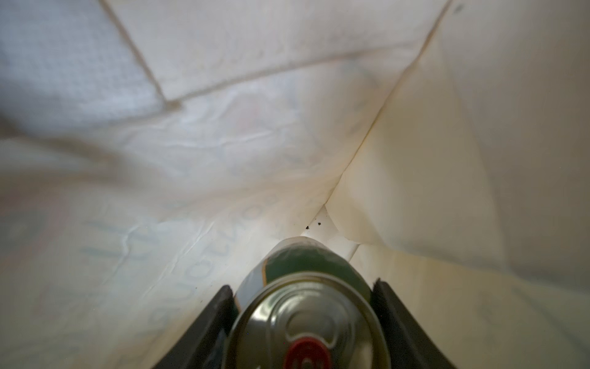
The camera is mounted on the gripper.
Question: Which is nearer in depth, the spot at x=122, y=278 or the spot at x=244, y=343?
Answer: the spot at x=244, y=343

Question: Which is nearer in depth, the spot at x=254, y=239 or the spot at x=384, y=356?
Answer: the spot at x=384, y=356

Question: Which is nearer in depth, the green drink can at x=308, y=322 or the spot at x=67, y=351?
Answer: the green drink can at x=308, y=322

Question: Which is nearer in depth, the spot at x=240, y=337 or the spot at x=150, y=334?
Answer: the spot at x=240, y=337

